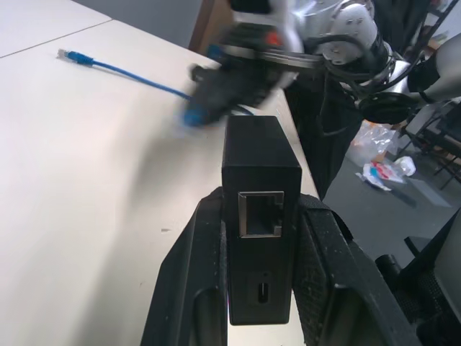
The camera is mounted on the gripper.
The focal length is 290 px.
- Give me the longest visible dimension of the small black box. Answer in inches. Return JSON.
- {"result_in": 2.9}
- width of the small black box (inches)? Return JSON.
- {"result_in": 0.7}
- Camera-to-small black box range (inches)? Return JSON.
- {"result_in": 2.8}
